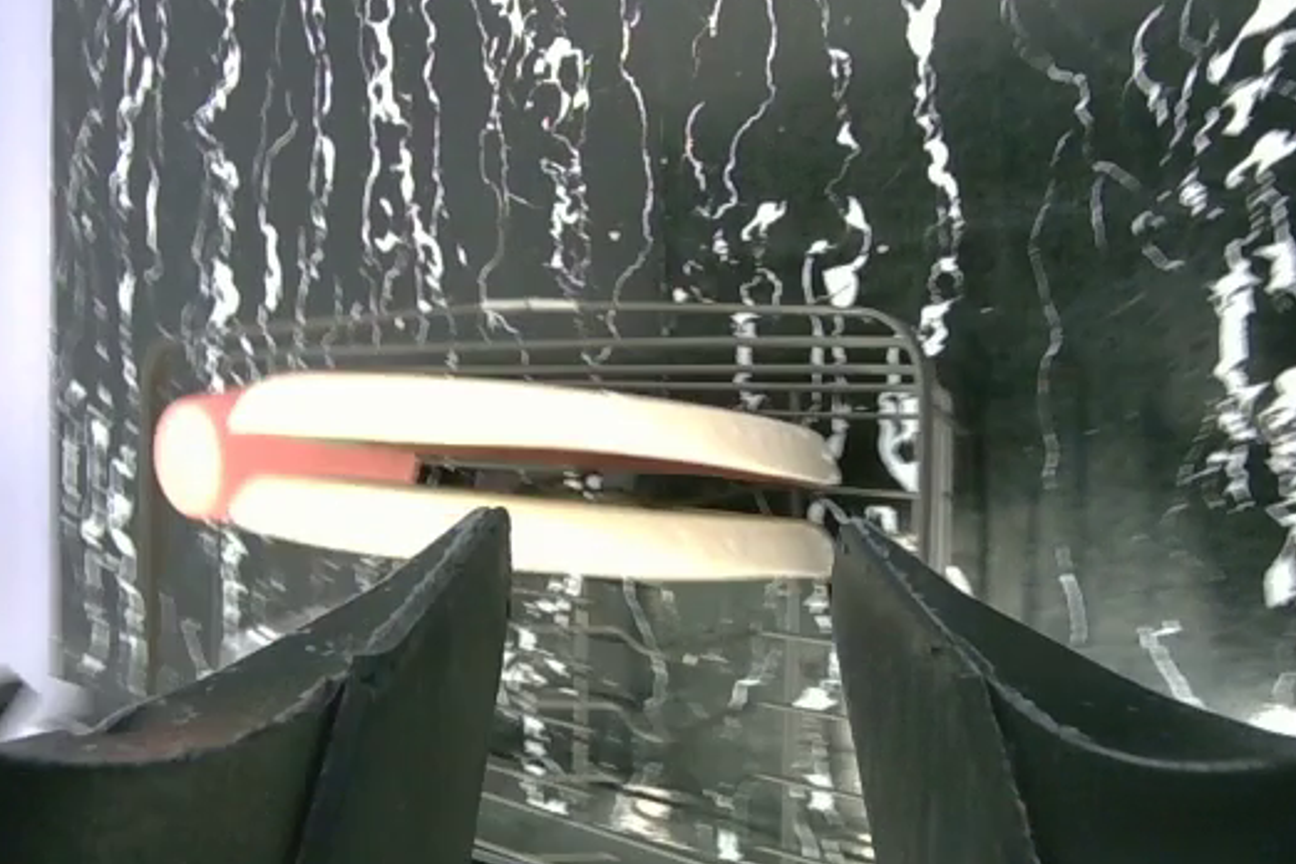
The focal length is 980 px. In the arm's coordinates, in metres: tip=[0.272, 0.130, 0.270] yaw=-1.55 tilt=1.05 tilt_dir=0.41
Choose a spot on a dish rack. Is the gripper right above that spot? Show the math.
Dish rack: at (626, 679)
Where the gripper would land: (1051, 485)
Gap right in the image ~ -0.198 m
Gap up in the image ~ -0.093 m
Image right, in the arm's axes = (cos(yaw), sin(yaw)) = (cos(-1.55), sin(-1.55)) = (0.021, -1.000)
Image up, in the arm's axes = (-sin(yaw), cos(yaw)) = (1.000, 0.021)
Move = gap right * image right + gap up * image up = -0.198 * (0.021, -1.000) + (-0.093) * (1.000, 0.021) = (-0.097, 0.196) m
Target = tip + move = (0.272, 0.130) + (-0.097, 0.196) = (0.175, 0.326) m
Length of the move = sqrt((-0.097)**2 + 0.196**2) = 0.219 m
Lined up (within 0.02 m)? 0.219 >= 0.02, so no
